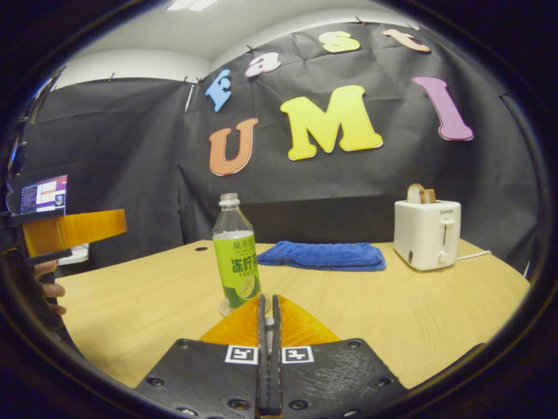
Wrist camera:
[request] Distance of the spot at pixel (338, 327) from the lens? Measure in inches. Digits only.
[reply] 7.8
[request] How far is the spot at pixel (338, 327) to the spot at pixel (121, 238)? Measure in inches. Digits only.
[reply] 41.9
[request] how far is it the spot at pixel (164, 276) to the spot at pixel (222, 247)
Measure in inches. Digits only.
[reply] 13.2
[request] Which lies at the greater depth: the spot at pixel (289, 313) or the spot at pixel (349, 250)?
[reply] spot at pixel (349, 250)
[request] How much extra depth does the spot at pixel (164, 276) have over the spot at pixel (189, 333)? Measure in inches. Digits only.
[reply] 8.9
